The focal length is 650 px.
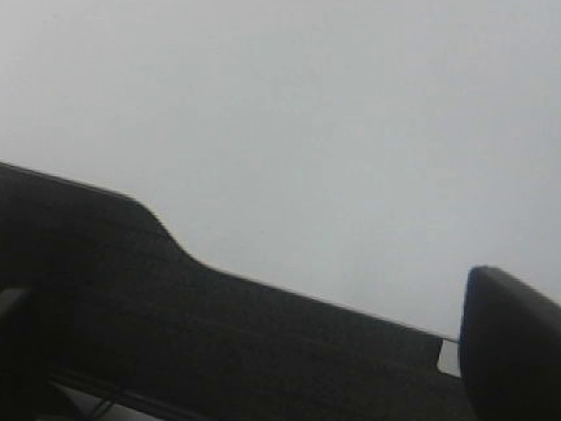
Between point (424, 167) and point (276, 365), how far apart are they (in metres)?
0.804

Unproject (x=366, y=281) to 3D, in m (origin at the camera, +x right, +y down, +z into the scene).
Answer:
(0.041, 0.034, 0.319)

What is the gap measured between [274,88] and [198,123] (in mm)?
44

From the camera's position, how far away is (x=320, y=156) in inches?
13.11

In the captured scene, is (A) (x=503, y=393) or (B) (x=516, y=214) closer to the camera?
(A) (x=503, y=393)

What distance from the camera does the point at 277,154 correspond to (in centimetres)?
33.5

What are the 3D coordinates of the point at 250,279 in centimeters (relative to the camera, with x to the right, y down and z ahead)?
(-1.5, 3.4, 32.5)

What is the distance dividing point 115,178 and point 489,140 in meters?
0.191

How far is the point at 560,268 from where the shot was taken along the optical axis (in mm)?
315

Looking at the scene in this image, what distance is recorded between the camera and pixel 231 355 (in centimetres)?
108.9

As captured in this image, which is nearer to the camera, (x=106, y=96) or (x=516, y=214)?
(x=516, y=214)

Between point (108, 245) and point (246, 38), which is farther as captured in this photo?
point (108, 245)

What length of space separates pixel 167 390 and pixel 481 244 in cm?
86.5

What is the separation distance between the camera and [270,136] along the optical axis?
1.104ft

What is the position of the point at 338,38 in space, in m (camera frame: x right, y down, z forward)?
(0.031, -0.093, 0.345)

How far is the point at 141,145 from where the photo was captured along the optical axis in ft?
1.116

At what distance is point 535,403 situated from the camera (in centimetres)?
10.0

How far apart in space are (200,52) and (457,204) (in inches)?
6.16

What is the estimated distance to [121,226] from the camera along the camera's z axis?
1.125 m

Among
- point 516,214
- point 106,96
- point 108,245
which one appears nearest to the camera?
point 516,214

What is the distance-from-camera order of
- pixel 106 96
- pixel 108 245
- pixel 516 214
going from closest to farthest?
pixel 516 214
pixel 106 96
pixel 108 245

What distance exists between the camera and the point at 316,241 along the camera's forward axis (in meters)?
0.325

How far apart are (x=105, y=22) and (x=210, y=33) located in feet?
0.201
